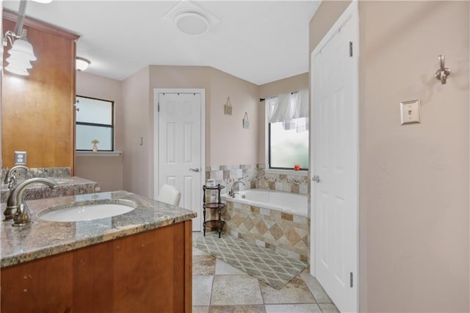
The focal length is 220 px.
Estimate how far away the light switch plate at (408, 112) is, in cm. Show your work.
Endpoints: (409, 100), (409, 124)
Real size: about 10.8 cm
Size in the image = 124 - 100 = 24 px
Depth = focal length * real size / size in the image = 220 * 10.8 / 24 = 99.0 cm
